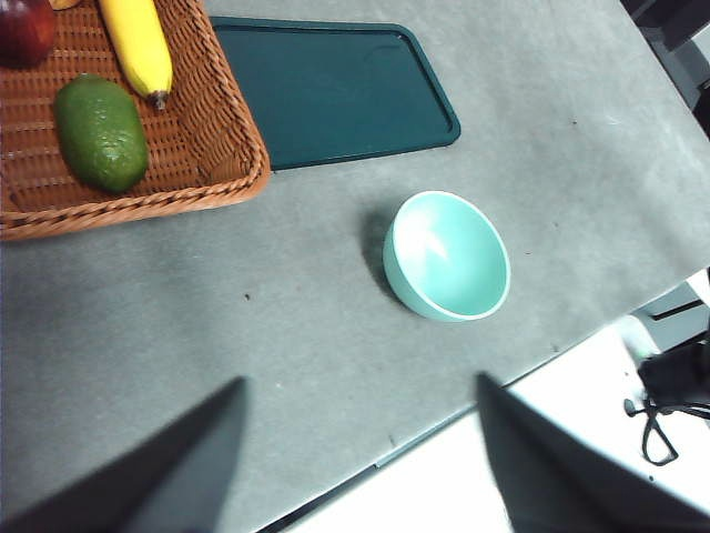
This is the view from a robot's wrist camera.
Q: Do you know how far the fingertips are from the yellow banana located at (131, 21) (millimeters)? No need to be exact. Spell it out.
A: Three hundred seventy-six millimetres
Q: How far forward, along the gripper's axis, is the avocado located at (102, 138) from the tips of the jaws (millimeters)? No need to be exact. Spell it out.
A: Two hundred twenty-four millimetres
Q: Am I to the right of the brown wicker basket located at (208, 152), meaning I should slide left? Yes or no?
A: Yes
